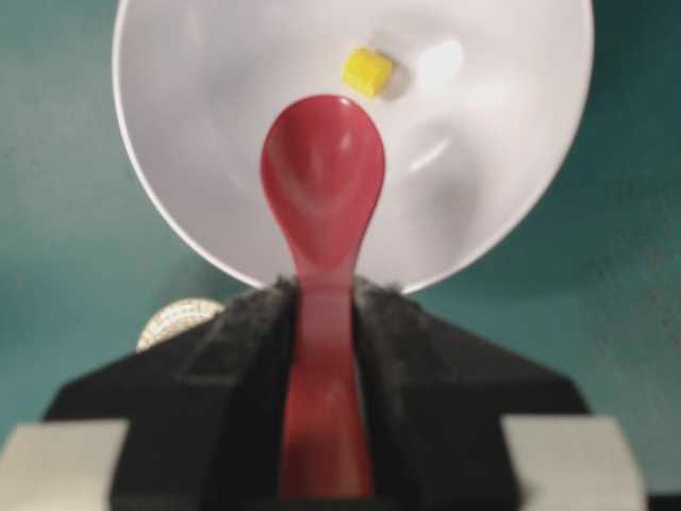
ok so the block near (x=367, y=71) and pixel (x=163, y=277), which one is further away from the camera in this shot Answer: Pixel (x=163, y=277).
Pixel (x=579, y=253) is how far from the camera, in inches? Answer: About 10in.
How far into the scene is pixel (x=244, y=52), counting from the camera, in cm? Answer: About 27cm.
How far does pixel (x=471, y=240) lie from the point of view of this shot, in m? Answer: About 0.21m.
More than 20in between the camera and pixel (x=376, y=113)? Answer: No.
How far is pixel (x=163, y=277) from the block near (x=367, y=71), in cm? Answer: About 13cm.
